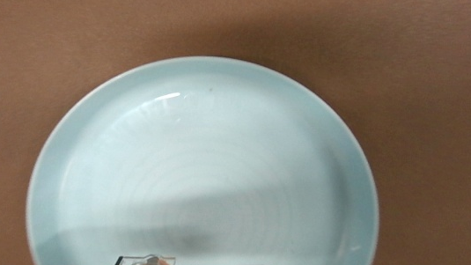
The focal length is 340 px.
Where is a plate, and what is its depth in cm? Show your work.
Location: (206, 161)
Edge pixels: (31, 175), (375, 190)
Apparent size = √((375 - 31)² + (190 - 175)²) = 344 px
Real size ≈ 17.2 cm
Depth = focal length · real size / apparent size = 340 · 17.2 / 344 = 17.0 cm
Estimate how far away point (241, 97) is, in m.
0.171
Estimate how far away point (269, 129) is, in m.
0.176
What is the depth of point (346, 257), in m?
0.191
